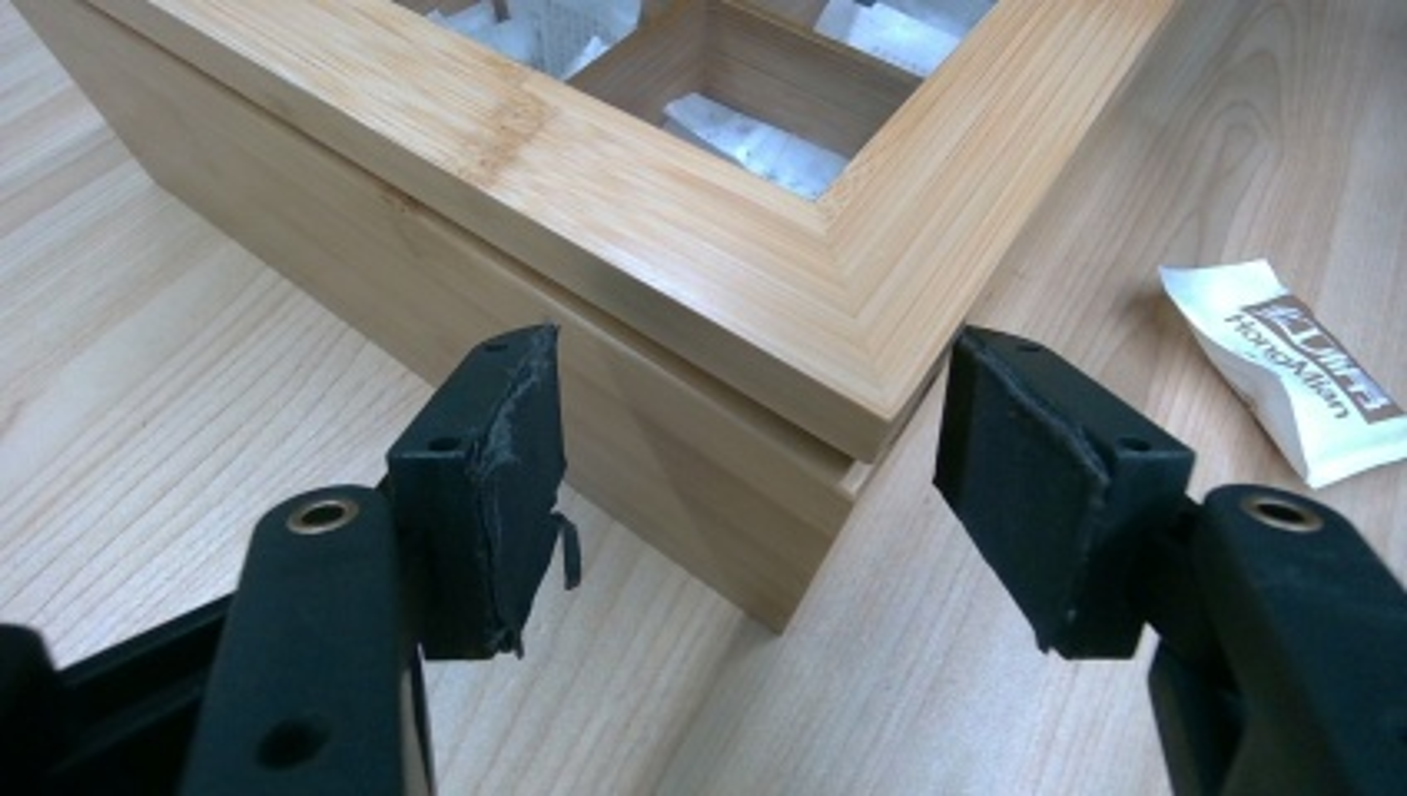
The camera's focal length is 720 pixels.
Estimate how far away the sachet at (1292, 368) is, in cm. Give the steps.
Actual size ≈ 6.7 cm
Edge pixels: (1212, 266), (1372, 469)
Size in the image = √((1372 − 1212)² + (469 − 266)²) = 258 px
Distance = focal length × actual size / size in the image = 720 × 6.7 / 258 = 18.7 cm
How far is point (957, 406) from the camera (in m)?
0.095
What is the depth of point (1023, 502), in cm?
8.0
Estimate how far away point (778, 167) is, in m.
0.152
